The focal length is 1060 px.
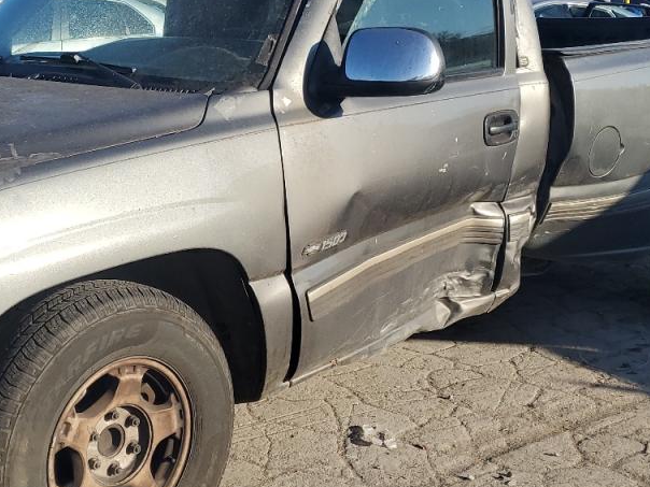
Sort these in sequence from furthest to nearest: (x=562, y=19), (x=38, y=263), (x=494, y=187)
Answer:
(x=562, y=19) > (x=494, y=187) > (x=38, y=263)

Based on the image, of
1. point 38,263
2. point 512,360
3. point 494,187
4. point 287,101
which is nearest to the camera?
point 38,263

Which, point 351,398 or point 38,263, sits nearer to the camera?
point 38,263

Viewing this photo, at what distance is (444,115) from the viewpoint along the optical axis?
3.84 meters

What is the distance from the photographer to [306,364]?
11.4ft

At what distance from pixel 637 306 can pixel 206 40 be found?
3370mm

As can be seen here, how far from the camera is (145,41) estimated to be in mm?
3590

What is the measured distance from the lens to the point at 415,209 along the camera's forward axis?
3807 millimetres

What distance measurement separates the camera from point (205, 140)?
3.03m

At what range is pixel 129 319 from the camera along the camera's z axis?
2837 millimetres

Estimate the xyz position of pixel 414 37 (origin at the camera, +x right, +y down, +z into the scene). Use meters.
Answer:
(0.28, -0.65, 3.32)

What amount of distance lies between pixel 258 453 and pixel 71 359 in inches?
58.1

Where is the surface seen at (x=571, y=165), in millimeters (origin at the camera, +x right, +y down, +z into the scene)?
(1044, -337, 4620)

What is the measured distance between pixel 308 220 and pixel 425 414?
1.43m

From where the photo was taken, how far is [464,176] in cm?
398

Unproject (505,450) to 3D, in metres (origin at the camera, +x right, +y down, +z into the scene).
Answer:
(0.68, 0.79, 4.13)

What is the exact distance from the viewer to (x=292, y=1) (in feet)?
11.3

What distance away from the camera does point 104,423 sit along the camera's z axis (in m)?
2.97

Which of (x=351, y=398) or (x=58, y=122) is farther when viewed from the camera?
(x=351, y=398)

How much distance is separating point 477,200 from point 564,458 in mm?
1020

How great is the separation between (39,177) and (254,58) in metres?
0.96

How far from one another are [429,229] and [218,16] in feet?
3.65

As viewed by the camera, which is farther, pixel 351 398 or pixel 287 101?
pixel 351 398
